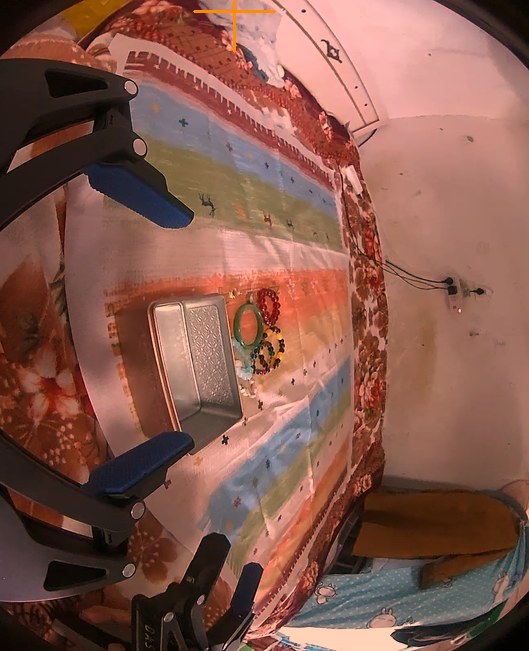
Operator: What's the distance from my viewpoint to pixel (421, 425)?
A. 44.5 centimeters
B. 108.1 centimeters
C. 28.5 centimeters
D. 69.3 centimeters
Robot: B
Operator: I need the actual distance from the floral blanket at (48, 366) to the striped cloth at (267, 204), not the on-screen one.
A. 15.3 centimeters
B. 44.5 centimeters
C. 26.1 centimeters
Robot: B
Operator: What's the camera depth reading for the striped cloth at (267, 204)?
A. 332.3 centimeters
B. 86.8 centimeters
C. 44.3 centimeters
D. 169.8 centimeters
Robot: C
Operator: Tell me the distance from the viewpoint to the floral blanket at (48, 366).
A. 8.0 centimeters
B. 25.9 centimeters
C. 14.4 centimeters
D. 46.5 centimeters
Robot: C
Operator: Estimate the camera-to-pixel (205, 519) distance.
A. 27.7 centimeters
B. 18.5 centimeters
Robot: A
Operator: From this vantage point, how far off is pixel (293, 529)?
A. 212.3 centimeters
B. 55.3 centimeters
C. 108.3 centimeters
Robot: B
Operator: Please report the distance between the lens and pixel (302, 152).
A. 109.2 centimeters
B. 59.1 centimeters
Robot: B
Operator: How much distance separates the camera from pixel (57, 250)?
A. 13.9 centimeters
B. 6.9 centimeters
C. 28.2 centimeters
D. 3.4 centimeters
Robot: A
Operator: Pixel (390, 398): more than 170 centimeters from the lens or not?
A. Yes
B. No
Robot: B
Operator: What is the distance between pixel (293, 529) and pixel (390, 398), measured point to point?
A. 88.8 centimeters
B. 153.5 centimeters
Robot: A
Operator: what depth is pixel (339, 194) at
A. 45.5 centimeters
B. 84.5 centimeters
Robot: B
